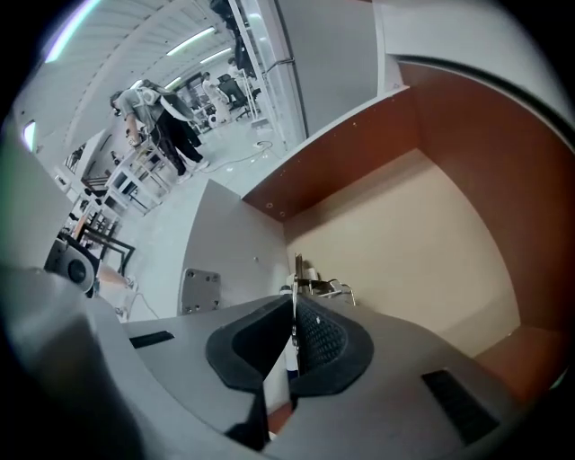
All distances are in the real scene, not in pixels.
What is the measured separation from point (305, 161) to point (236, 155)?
1.661m

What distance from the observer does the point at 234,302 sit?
0.118 metres

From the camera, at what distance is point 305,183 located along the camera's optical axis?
0.195 metres

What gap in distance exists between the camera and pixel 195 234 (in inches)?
4.58

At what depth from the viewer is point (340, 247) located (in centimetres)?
18.0

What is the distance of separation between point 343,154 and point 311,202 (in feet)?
0.313

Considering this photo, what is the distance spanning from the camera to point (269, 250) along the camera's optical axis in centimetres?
20.2

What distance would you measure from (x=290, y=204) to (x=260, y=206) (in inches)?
1.96

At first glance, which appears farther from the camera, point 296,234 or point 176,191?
point 176,191

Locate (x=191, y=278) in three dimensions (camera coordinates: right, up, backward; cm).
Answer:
(-8.5, -4.1, -9.4)

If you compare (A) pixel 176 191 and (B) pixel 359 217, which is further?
(A) pixel 176 191

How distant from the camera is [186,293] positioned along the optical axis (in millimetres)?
85

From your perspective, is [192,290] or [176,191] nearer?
[192,290]

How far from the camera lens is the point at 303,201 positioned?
0.226 meters

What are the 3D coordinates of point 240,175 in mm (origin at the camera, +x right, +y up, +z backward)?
(-517, 510, -1205)

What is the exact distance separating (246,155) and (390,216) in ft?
5.239

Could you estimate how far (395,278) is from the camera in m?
0.126

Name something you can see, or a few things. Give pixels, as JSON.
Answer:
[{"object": "small clip", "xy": [309, 280]}]
